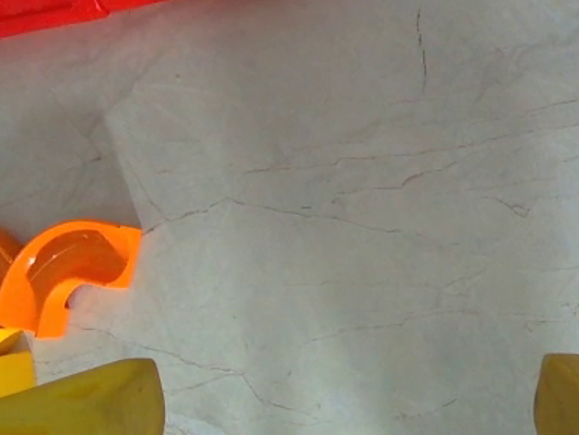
If the robot shifts sideways to the camera's right, does it go away from or toward the orange arch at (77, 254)?
away from
Once the photo is flipped left to right, which side of the frame holds the orange arch, right or left?
right
